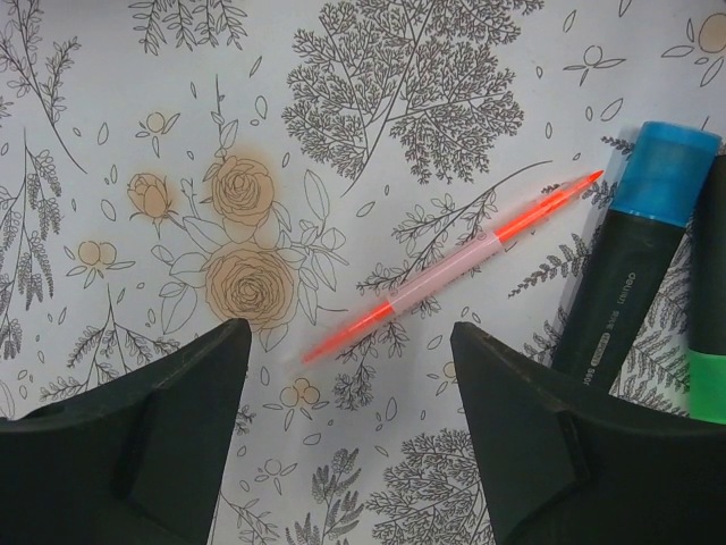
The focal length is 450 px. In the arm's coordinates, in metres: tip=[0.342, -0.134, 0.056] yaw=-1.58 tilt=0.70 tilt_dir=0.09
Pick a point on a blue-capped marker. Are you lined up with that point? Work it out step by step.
Blue-capped marker: pixel (672, 159)
Spot straight below the gripper: (358, 303)
Offset right in the picture ≈ 0.108 m
Offset up in the picture ≈ 0.058 m
Picture right, in the arm's axes = (cos(yaw), sin(yaw)) = (cos(-1.58), sin(-1.58)) = (-0.009, -1.000)
Picture up, in the arm's axes = (-sin(yaw), cos(yaw)) = (1.000, -0.009)
Move = offset right · picture right + offset up · picture up = 0.108 · (-0.009, -1.000) + 0.058 · (1.000, -0.009) = (0.057, -0.109) m
Goal = tip + move = (0.342, -0.134) + (0.057, -0.109) = (0.399, -0.243) m
Distance to move = √(0.057² + (-0.109)²) = 0.123 m
Lined up (within 0.02 m)? 0.123 ≥ 0.02, so no
